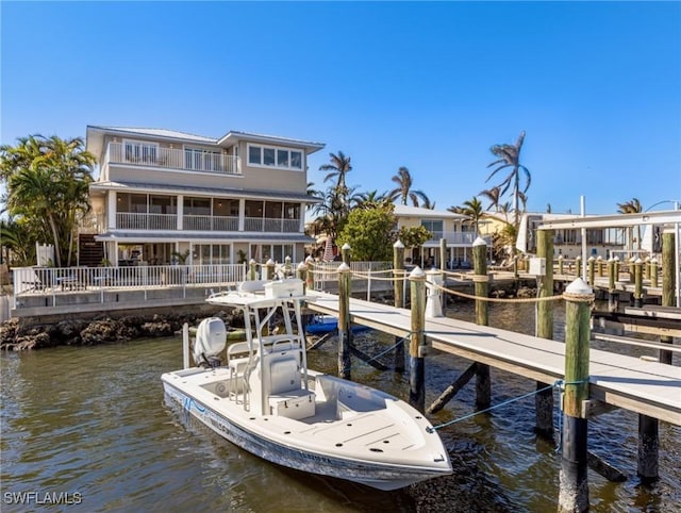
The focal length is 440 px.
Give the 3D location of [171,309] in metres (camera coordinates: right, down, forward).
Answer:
(-7.32, 2.29, 18.98)

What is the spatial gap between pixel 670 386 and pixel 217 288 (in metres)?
17.4

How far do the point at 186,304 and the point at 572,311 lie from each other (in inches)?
662

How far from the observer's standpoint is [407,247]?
30.0 m

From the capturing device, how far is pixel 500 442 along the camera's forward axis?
812 centimetres

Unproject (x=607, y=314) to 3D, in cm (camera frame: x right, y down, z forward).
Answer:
(595, 129, 977)

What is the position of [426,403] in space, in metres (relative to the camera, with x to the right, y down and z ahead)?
(2.00, 3.44, 10.21)

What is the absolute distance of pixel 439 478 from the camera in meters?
6.91

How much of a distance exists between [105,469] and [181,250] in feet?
57.7

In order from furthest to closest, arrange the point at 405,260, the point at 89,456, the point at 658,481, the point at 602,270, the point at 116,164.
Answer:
the point at 405,260
the point at 602,270
the point at 116,164
the point at 89,456
the point at 658,481

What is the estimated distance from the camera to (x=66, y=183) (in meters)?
22.5

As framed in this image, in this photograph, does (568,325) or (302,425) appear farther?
(302,425)

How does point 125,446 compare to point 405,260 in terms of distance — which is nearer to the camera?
point 125,446

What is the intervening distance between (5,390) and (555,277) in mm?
28632

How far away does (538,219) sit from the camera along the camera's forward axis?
11305 millimetres

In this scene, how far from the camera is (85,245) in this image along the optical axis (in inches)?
982

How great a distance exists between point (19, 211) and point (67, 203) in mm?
2730

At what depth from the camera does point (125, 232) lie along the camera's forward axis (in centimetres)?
2200

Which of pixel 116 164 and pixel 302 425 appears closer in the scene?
pixel 302 425

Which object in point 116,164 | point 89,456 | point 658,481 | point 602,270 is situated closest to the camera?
point 658,481

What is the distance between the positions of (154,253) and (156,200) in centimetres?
315

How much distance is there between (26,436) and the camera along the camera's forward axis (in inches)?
346

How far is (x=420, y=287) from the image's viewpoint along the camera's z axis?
8617mm
